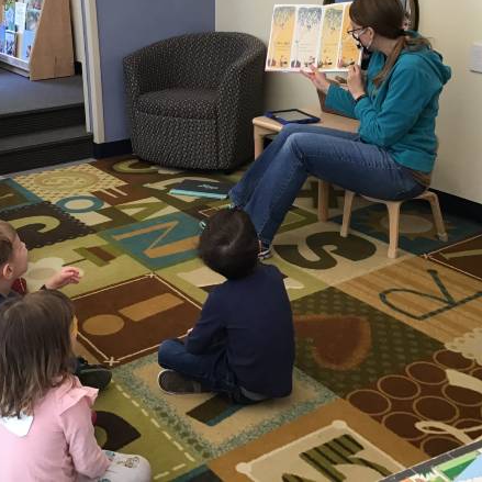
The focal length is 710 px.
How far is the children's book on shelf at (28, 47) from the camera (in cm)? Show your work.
Edges: (30, 30), (23, 59)
Physical span ≈ 26.0 cm
Apparent span = √((30 - 23)² + (59 - 30)²) = 30 px
Depth = focal length · physical span / apparent span = 710 · 26.0 / 30 = 615.3 cm
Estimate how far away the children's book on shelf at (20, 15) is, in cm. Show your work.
Edges: (21, 1), (19, 32)
Physical span ≈ 27.4 cm
Apparent span = √((21 - 19)² + (32 - 1)²) = 31 px
Depth = focal length · physical span / apparent span = 710 · 27.4 / 31 = 627.5 cm
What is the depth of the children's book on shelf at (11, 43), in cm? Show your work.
Edges: (11, 31), (10, 55)
Physical span ≈ 21.4 cm
Apparent span = √((11 - 10)² + (55 - 31)²) = 24 px
Depth = focal length · physical span / apparent span = 710 · 21.4 / 24 = 633.1 cm
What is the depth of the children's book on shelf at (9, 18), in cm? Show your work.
Edges: (9, 3), (9, 30)
Physical span ≈ 24.7 cm
Apparent span = 30 - 3 = 27 px
Depth = focal length · physical span / apparent span = 710 · 24.7 / 27 = 649.5 cm
